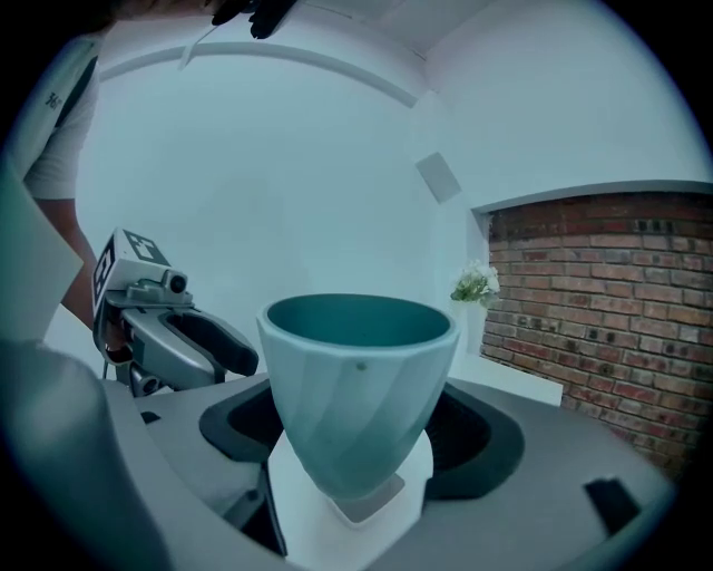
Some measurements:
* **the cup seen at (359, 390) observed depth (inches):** 2
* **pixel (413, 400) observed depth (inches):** 2
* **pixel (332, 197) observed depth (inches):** 21
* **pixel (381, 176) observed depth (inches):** 24
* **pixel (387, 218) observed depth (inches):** 25
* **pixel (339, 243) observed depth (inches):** 22
